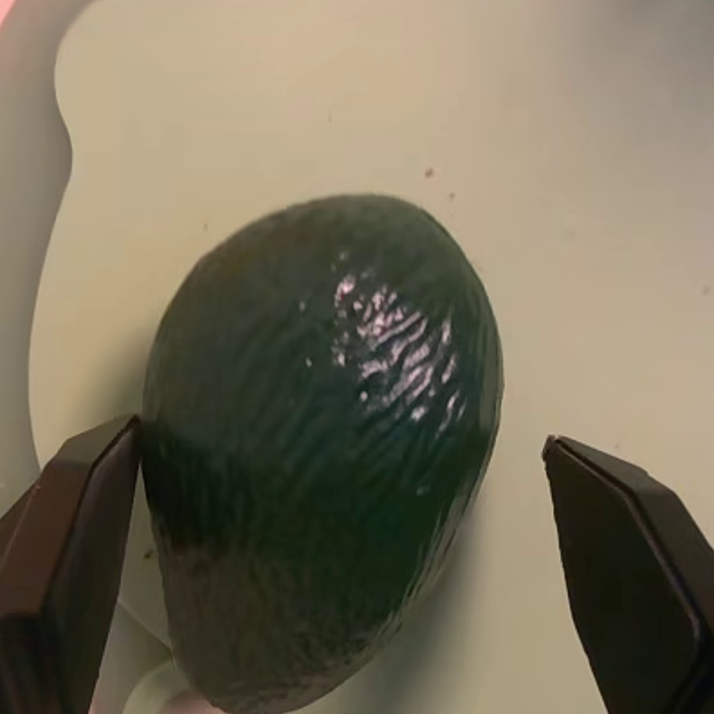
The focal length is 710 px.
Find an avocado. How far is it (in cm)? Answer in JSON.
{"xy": [325, 370], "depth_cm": 10.6}
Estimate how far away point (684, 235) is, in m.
0.159
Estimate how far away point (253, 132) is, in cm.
16.3
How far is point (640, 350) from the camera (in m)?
0.161
